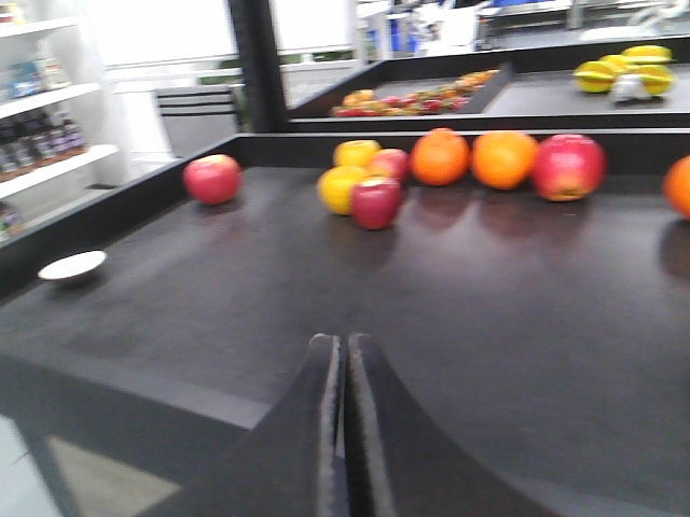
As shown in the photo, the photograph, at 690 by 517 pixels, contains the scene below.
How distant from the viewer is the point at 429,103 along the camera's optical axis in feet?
4.459

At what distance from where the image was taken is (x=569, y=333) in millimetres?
527

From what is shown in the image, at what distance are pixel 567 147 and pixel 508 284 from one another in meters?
0.267

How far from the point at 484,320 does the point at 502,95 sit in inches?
41.32

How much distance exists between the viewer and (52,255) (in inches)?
32.52

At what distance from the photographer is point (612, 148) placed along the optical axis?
2.785 feet

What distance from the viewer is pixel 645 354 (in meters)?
0.484

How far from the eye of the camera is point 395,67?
6.033 ft

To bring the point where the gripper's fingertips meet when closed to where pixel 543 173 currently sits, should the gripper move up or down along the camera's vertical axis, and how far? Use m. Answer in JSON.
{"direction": "up", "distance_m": 0.131}

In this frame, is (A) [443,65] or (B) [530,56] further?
(A) [443,65]

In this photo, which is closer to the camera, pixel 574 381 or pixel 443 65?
pixel 574 381

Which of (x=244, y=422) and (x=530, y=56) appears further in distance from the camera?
(x=530, y=56)

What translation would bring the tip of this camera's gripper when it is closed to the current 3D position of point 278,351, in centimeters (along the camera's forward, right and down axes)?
(44.2, -6.6, 8.5)

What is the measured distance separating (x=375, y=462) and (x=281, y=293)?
23.92 inches

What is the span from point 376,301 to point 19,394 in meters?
0.378

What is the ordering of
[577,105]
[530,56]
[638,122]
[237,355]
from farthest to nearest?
[530,56] > [577,105] > [638,122] > [237,355]

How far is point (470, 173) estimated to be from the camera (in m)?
0.965

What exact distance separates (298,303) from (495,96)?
102.6 cm

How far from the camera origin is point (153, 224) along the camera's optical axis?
0.949 m

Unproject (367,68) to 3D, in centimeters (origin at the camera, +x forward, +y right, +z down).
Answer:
(175.2, 8.5, -57.3)

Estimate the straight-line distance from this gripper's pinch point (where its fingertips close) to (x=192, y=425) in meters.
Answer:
0.321

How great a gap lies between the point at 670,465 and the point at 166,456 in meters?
0.384

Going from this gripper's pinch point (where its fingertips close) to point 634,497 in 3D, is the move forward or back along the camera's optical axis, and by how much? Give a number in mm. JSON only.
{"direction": "forward", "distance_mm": 240}

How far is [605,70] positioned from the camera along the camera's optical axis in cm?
131.2

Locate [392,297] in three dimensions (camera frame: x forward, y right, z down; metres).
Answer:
(0.629, 0.061, 0.065)

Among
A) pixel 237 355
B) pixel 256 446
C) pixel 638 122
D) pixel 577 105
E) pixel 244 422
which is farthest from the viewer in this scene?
pixel 577 105

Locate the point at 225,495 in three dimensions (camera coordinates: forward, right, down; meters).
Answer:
(0.061, -0.013, 0.029)
